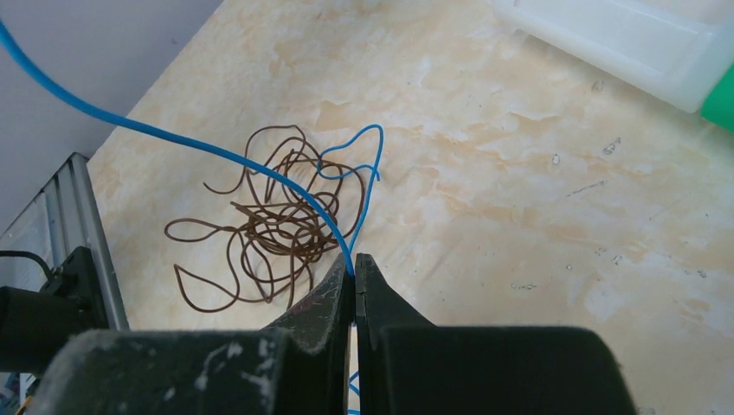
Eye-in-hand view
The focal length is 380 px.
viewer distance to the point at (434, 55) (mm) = 266
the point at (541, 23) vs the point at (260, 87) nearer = point at (541, 23)
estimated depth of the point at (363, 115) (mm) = 277
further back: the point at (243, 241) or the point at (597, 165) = point at (243, 241)
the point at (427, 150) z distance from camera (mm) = 235
